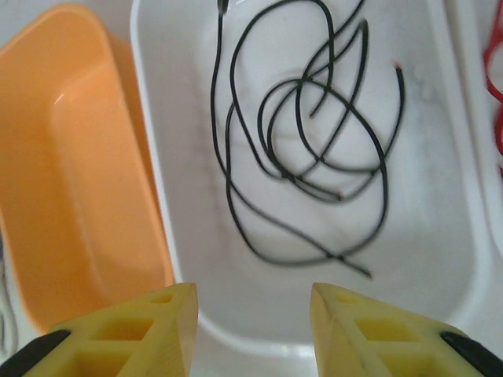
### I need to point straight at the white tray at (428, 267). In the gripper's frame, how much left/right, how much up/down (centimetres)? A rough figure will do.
10 centimeters to the right, then 5 centimeters down

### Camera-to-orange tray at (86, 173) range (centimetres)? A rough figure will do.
~30 centimeters

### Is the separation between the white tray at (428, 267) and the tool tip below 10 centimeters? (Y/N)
N

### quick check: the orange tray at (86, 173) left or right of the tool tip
left

